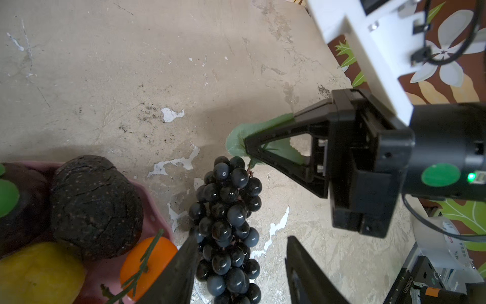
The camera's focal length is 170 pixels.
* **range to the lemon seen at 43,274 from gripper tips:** 12.8 cm
